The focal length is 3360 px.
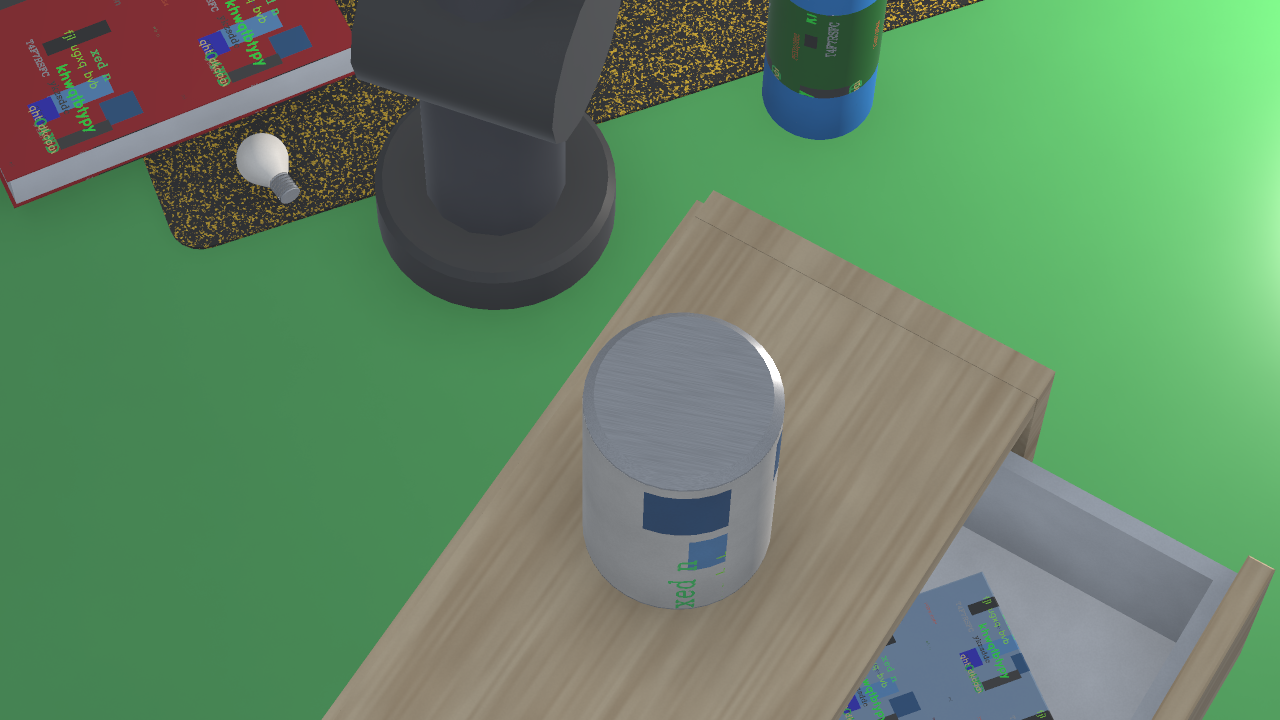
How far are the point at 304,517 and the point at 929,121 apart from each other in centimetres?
40.1

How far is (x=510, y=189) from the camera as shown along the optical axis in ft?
5.515

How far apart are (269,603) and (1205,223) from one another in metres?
0.530

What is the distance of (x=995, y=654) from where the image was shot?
1375 millimetres

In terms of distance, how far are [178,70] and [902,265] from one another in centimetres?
39.5

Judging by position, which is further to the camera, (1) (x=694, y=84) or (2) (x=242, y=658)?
(1) (x=694, y=84)

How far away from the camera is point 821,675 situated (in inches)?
50.83

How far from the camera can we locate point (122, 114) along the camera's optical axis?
1759 mm

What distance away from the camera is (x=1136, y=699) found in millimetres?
1396

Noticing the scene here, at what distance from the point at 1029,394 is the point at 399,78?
39.1 centimetres

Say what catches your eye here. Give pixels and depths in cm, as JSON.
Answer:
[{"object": "can", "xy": [680, 459], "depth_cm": 121.2}]

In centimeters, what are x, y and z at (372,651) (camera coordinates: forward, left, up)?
(129.3, 10.3, -11.2)

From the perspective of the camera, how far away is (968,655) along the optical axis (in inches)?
54.10

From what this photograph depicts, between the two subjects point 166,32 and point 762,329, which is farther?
point 166,32

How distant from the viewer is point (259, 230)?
5.765 ft

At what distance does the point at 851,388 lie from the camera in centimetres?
135.2

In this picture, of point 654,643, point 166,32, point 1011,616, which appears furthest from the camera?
point 166,32

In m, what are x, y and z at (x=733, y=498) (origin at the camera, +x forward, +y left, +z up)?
(1.226, -0.034, -0.051)
